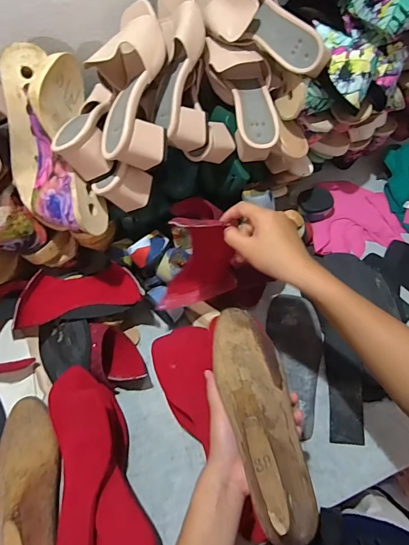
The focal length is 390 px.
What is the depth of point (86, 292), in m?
0.533
